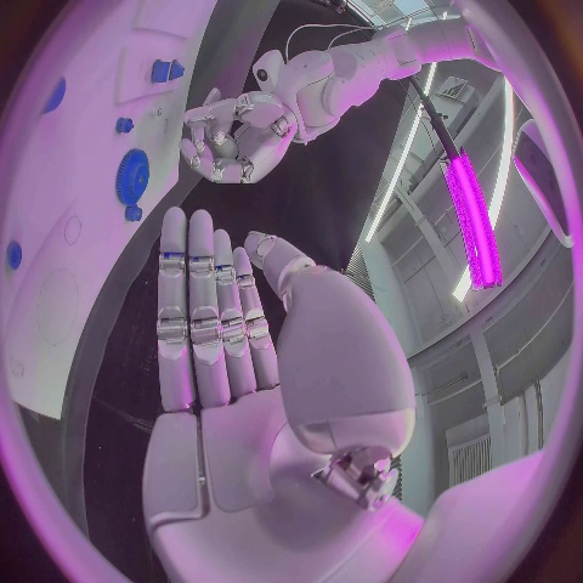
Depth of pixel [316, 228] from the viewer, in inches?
37.3 inches

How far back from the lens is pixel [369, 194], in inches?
34.2 inches

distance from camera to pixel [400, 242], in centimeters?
246.6 centimeters

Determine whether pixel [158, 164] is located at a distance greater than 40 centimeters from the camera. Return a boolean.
false

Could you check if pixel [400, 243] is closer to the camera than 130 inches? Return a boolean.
true

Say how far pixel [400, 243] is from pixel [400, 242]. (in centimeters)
1.8 centimeters

